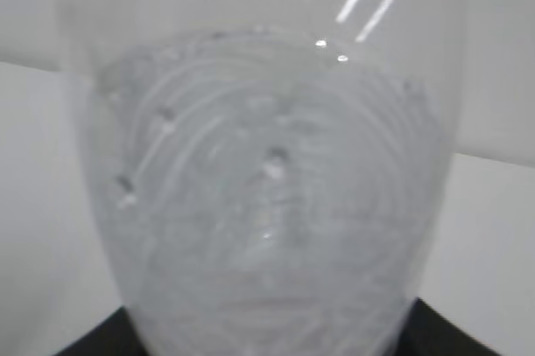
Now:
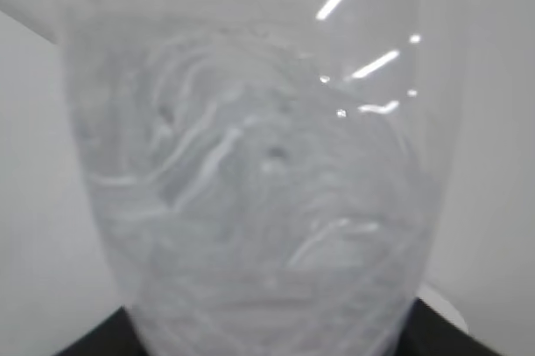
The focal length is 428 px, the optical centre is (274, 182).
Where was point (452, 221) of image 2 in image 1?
[527, 91]
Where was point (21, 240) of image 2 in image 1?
[102, 261]
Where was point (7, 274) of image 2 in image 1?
[99, 293]
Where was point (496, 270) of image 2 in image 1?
out of view
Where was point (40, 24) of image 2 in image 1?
[55, 64]
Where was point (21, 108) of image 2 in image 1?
[65, 146]
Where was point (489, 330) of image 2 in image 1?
out of view
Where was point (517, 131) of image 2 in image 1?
out of view
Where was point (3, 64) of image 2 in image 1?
[37, 113]
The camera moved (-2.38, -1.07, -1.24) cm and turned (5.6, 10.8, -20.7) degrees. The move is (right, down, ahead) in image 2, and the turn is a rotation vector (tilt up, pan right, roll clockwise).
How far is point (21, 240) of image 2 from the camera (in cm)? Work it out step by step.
Same point in image 1: (102, 261)
Lens distortion: small
Without the rotation = (102, 261) rotated by (-5.6, -10.8, 20.7) degrees = (-31, 225)
Parallax in x = -31 - 21 = -52 px
Pixels from centre = -31 - 274 = -305 px
Depth = (focal length * move right - pixels from centre * move ahead) / parallax = (428 * (-2.38) - (-305) * (-1.24)) / (-52) = (-1018.64 - 378.2) / (-52) = -1396.84 / (-52) = 26.9 cm
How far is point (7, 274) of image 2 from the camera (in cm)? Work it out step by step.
Same point in image 1: (99, 293)
Lens distortion: small
Without the rotation = (99, 293) rotated by (-5.6, -10.8, 20.7) degrees = (-50, 258)
Parallax in x = -50 - 7 = -57 px
Pixels from centre = -50 - 274 = -324 px
Depth = (focal length * move right - pixels from centre * move ahead) / parallax = (428 * (-2.38) - (-324) * (-1.24)) / (-57) = (-1018.64 - 401.76) / (-57) = -1420.4 / (-57) = 24.9 cm
